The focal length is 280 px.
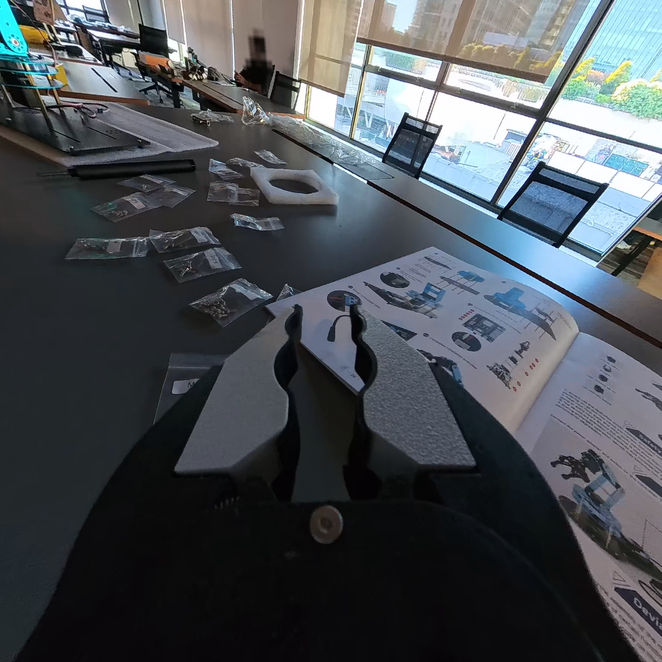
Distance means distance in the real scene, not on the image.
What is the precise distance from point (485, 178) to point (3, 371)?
13.069 feet

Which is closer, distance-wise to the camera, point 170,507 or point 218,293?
point 170,507

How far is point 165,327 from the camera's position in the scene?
0.213m

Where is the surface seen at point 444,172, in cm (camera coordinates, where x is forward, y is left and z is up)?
(346.0, -142.0, 197.8)

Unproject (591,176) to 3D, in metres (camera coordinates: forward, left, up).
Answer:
(2.518, -2.365, 1.402)

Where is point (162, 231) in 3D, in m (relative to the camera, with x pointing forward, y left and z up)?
(0.307, 0.186, 0.110)

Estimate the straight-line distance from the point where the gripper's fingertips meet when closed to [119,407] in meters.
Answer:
0.137

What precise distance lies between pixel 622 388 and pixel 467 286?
0.168 metres

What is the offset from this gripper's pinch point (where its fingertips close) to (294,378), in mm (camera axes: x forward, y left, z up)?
(49, 25, -48)

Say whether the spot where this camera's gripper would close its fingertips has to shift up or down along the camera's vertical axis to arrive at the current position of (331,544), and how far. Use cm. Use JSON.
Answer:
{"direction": "down", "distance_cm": 5.0}

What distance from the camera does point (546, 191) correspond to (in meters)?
1.915

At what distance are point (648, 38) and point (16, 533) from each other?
3.854 meters

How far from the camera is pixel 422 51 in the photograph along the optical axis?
315.2 centimetres

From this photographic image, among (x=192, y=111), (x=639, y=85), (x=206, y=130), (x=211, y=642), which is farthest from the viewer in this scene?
(x=639, y=85)

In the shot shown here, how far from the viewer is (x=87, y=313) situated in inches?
8.19

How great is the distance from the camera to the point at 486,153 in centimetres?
306.7

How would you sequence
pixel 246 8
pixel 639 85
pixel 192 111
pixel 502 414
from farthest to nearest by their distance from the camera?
pixel 246 8
pixel 639 85
pixel 192 111
pixel 502 414

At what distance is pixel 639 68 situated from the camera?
6.966ft

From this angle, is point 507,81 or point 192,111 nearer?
point 192,111

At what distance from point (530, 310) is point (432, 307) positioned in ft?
0.372

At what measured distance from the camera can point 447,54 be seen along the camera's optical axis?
9.832 feet

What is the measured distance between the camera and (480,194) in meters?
3.251

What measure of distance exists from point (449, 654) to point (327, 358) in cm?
18.1

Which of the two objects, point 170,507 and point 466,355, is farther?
point 466,355

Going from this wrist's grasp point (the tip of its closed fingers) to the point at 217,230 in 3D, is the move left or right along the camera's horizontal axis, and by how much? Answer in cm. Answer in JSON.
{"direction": "left", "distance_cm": 13.2}

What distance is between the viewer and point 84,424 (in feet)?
0.506

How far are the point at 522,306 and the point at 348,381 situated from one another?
9.16 inches
